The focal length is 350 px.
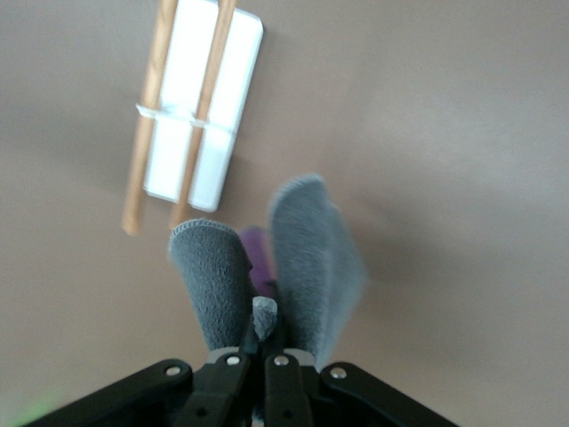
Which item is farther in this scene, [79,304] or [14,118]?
[79,304]

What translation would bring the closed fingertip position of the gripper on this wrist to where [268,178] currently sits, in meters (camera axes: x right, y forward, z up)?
(-0.014, 0.292, 0.114)

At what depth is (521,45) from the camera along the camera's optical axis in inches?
16.14

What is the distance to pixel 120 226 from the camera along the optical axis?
0.475 metres

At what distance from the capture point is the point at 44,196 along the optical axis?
458 mm

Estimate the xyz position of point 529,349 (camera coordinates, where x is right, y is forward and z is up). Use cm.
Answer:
(39.6, 55.9, -21.6)

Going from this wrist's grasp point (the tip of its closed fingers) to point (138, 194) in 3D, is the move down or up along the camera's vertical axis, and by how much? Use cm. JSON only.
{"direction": "up", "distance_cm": 8.4}

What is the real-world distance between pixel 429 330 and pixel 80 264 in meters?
0.538

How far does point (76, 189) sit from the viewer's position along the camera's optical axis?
45.6cm

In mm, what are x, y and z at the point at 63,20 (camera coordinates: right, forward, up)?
(-256, 391, 226)

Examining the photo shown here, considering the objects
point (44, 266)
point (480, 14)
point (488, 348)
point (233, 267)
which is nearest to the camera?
point (233, 267)

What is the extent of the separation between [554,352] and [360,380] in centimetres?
64.1

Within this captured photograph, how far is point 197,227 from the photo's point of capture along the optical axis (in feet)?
0.570

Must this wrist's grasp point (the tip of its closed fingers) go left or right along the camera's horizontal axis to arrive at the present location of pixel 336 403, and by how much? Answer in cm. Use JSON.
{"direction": "right", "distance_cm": 2.6}

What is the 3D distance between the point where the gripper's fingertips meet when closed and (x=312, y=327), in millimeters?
28

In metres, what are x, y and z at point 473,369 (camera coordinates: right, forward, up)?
(0.311, 0.571, -0.254)

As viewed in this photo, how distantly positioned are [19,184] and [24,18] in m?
0.201

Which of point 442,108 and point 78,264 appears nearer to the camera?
point 442,108

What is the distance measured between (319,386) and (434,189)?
41.5 centimetres

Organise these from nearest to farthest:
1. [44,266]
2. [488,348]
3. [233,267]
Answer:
[233,267]
[44,266]
[488,348]

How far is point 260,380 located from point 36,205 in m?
0.474

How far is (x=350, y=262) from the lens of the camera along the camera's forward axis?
0.567 ft

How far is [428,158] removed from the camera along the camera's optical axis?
1.488 ft

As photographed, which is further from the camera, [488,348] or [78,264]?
[488,348]

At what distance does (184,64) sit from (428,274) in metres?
0.438

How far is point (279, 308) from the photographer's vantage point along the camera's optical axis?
15.8cm

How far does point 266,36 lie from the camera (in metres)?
0.400
